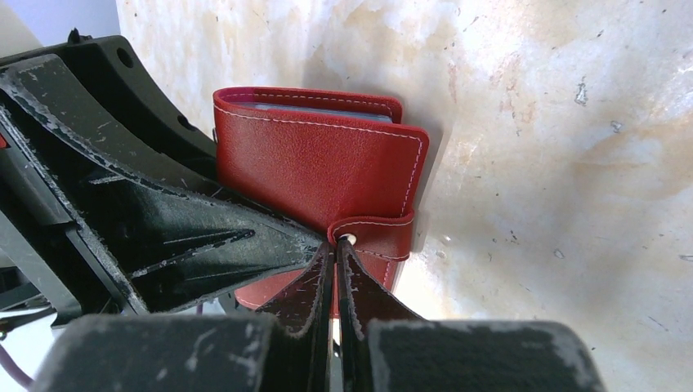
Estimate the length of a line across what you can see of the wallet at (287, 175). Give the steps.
Real size ≈ 7.8 cm
Edge pixels: (217, 163), (413, 197)
Apparent size = √((413 - 217)² + (197 - 163)²) = 199 px
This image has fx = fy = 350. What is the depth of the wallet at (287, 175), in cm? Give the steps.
Distance from the camera = focal length × real size / apparent size = 350 × 7.8 / 199 = 13.7 cm
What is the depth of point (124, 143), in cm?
11.6
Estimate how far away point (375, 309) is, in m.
0.079
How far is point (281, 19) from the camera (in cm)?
18.3
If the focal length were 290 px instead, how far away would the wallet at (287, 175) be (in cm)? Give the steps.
Distance from the camera = focal length × real size / apparent size = 290 × 7.8 / 199 = 11.4 cm
